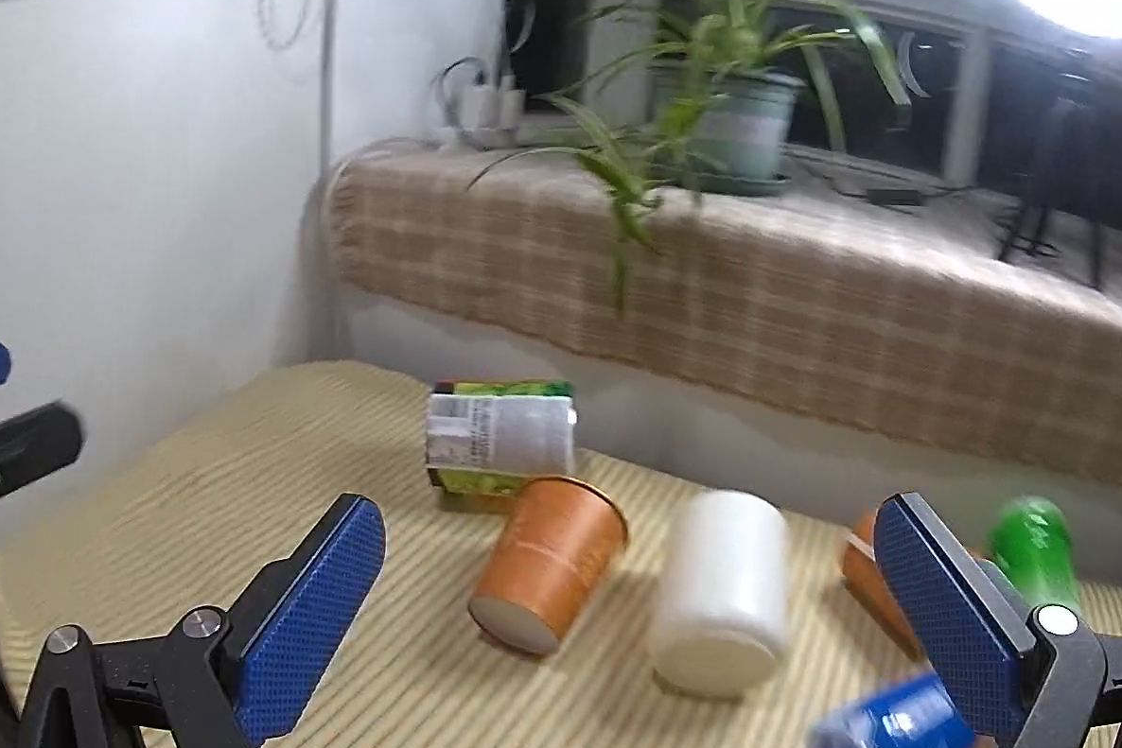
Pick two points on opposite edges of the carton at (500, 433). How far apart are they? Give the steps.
Actual size ≈ 7.4 cm
Opposite edges: (500, 383), (501, 495)
Size in pixels = √((501 − 500)² + (495 − 383)²) = 112 px
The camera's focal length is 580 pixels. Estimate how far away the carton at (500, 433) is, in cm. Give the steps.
Depth = focal length × actual size / size in pixels = 580 × 7.4 / 112 = 38.3 cm
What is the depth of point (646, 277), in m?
0.443
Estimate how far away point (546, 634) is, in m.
0.258
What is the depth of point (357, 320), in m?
0.598
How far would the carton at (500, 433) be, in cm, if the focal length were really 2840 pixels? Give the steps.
Depth = focal length × actual size / size in pixels = 2840 × 7.4 / 112 = 187.6 cm
